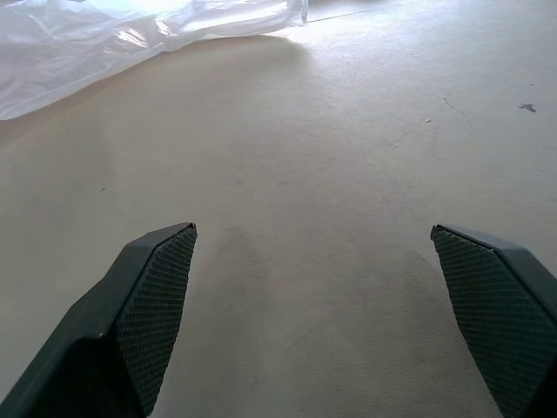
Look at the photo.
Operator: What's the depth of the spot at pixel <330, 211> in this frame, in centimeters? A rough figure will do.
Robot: 13
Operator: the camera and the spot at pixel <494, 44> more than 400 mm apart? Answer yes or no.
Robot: No.
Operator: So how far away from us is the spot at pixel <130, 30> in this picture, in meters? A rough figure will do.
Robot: 0.21
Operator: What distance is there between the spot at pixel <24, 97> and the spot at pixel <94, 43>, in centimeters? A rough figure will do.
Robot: 5
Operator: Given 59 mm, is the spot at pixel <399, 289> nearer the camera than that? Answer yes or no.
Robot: No.
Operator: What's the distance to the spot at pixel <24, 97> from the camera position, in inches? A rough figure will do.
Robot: 7
